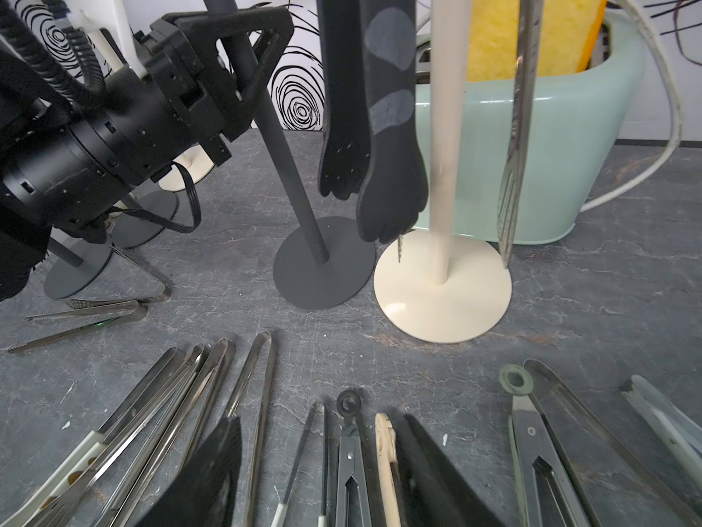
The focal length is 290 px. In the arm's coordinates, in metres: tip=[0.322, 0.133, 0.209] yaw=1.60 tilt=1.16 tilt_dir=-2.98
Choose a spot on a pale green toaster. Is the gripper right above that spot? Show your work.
Pale green toaster: pixel (565, 137)
Where the gripper would land: (380, 482)
Gap right in the image ~ 0.174 m
Gap up in the image ~ 0.189 m
Image right, in the arm's axes = (cos(yaw), sin(yaw)) = (cos(1.60), sin(1.60)) = (-0.029, 1.000)
Image up, in the arm's axes = (-sin(yaw), cos(yaw)) = (-1.000, -0.029)
Move = gap right * image right + gap up * image up = 0.174 * (-0.029, 1.000) + 0.189 * (-1.000, -0.029) = (-0.194, 0.169) m
Goal = tip + move = (0.322, 0.133) + (-0.194, 0.169) = (0.128, 0.302) m
Length of the move = sqrt((-0.194)**2 + 0.169**2) = 0.257 m
Lined up (within 0.02 m)? 0.257 >= 0.02, so no
